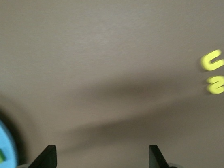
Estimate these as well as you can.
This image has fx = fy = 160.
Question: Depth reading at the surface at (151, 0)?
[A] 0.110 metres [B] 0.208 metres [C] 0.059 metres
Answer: B

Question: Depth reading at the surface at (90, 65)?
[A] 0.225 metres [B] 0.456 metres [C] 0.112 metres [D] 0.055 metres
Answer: A

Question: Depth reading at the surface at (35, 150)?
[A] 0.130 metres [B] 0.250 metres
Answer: B

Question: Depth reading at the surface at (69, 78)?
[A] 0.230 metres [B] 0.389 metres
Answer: A

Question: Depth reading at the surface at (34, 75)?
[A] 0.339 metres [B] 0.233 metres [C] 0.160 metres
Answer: B

